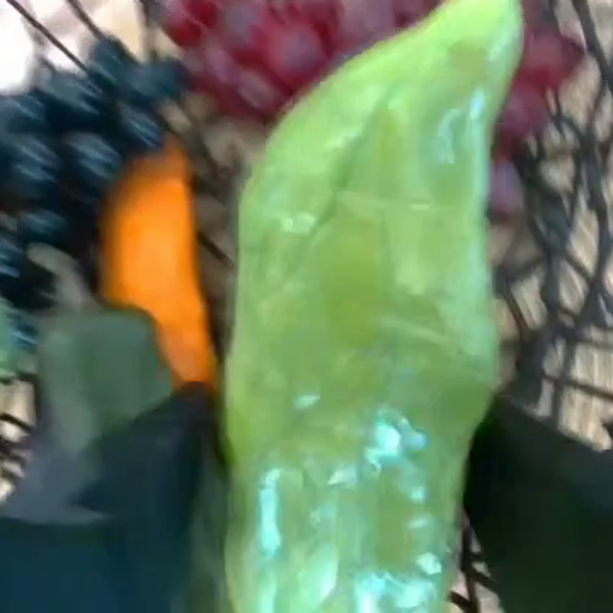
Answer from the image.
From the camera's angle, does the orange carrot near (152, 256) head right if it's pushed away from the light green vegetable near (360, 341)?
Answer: No.
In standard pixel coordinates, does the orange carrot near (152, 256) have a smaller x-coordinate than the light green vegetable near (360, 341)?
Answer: Yes.
